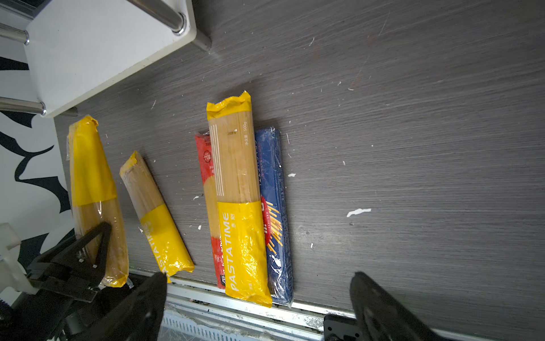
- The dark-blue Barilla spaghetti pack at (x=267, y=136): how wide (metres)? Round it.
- It measures about 0.04 metres.
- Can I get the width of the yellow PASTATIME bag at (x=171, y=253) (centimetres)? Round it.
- 6 centimetres
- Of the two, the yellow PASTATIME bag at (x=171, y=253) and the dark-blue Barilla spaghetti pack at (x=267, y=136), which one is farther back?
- Probably the yellow PASTATIME bag.
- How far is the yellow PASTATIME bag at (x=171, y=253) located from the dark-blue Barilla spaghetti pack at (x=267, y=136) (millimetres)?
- About 329 millimetres.
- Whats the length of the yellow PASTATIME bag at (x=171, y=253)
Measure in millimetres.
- 266 millimetres or so.
